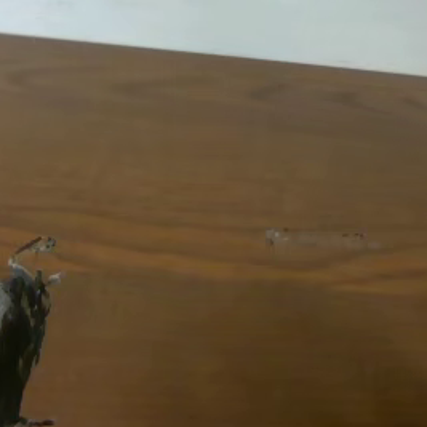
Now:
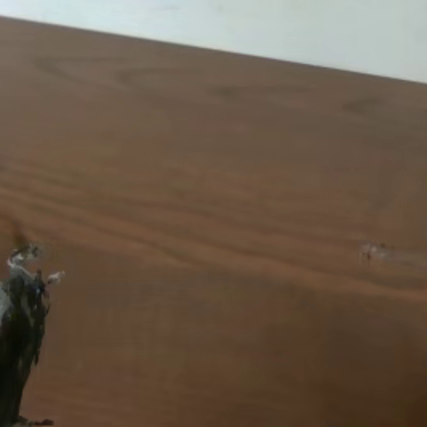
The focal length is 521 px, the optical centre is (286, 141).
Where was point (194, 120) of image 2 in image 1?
[92, 119]
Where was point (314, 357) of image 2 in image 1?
[214, 348]
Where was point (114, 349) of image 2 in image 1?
hidden
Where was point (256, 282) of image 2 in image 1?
[156, 279]
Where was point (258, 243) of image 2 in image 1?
[158, 240]
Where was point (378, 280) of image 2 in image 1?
[280, 265]
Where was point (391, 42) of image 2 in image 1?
[294, 28]
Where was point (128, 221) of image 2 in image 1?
[18, 229]
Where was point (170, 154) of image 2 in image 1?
[65, 156]
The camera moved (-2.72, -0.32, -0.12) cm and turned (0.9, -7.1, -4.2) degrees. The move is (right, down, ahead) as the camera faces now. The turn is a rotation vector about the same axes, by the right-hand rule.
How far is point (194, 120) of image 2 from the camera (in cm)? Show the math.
Same point in image 1: (92, 119)
Lens distortion: small
Without the rotation = (92, 119) rotated by (-0.9, 7.1, 4.2) degrees = (164, 117)
Disparity in x = 164 − 194 = -30 px
Pixels from centre = 164 − 286 = -122 px
Depth = (focal length × move right − pixels from centre × move ahead) ÷ disparity = (521 × (-2.72) − (-122) × (-0.12)) ÷ (-30) = (-1417.12 − 14.64) ÷ (-30) = -1431.76 ÷ (-30) = 47.7 cm
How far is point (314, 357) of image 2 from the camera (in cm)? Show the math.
Same point in image 1: (214, 348)
Lens distortion: small
Without the rotation = (214, 348) rotated by (-0.9, 7.1, 4.2) degrees = (264, 352)
Disparity in x = 264 − 314 = -50 px
Pixels from centre = 264 − 286 = -22 px
Depth = (focal length × move right − pixels from centre × move ahead) ÷ disparity = (521 × (-2.72) − (-22) × (-0.12)) ÷ (-50) = (-1417.12 − 2.64) ÷ (-50) = -1419.76 ÷ (-50) = 28.4 cm
